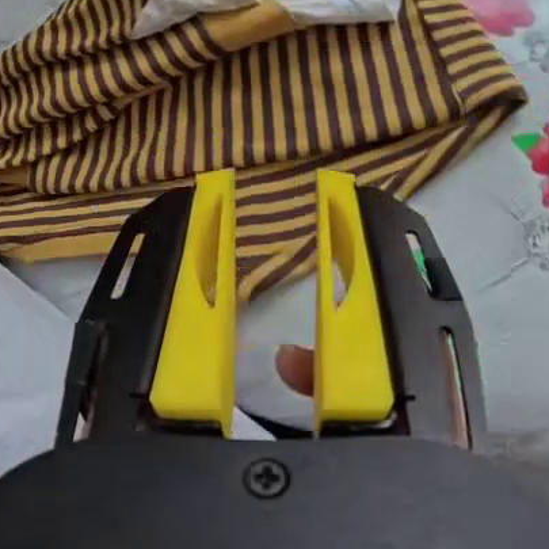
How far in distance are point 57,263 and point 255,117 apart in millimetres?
206

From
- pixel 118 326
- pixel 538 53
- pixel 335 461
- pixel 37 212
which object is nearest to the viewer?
pixel 335 461

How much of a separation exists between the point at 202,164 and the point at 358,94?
0.387 ft

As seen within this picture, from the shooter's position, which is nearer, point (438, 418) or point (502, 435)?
point (438, 418)

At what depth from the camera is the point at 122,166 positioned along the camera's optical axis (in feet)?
0.878

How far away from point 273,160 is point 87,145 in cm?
16.2

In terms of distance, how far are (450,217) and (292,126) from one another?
0.392 feet

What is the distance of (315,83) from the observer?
23.4 cm

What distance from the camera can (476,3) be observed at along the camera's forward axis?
0.216 metres

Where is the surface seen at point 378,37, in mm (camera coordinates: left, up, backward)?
(-75, 159, -221)

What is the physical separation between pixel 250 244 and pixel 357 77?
133mm

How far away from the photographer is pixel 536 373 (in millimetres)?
211

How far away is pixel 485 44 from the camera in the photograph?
204 millimetres

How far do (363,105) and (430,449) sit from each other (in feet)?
0.728

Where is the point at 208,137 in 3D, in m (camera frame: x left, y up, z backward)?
(0.047, 0.096, -0.253)

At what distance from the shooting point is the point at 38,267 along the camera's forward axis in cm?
29.9

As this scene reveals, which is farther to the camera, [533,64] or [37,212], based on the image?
[37,212]

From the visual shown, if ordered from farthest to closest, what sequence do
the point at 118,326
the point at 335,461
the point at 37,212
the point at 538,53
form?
the point at 37,212
the point at 538,53
the point at 118,326
the point at 335,461

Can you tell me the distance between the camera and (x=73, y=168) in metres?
0.279

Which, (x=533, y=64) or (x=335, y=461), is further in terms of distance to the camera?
(x=533, y=64)

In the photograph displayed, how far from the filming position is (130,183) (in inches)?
10.54

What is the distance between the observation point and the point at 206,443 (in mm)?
56

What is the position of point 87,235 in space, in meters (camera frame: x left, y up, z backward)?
(0.146, 0.026, -0.276)
